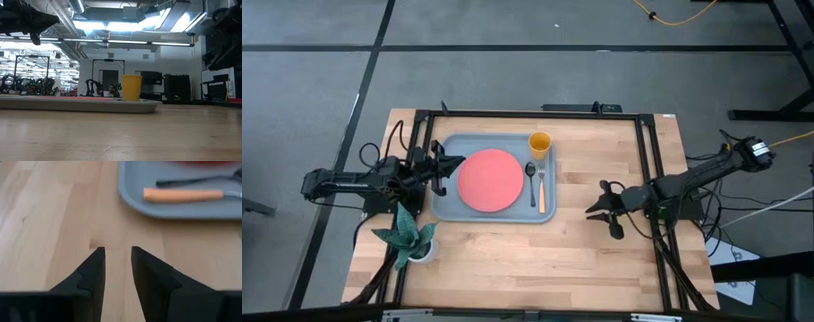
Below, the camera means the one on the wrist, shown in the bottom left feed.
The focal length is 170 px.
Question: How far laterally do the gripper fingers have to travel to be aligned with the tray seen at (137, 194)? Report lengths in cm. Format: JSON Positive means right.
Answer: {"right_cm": 4.2}

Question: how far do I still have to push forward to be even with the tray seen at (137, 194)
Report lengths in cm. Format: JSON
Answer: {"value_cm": 18.4}

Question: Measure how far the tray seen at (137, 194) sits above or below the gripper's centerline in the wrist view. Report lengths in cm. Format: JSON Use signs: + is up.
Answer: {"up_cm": 0.7}

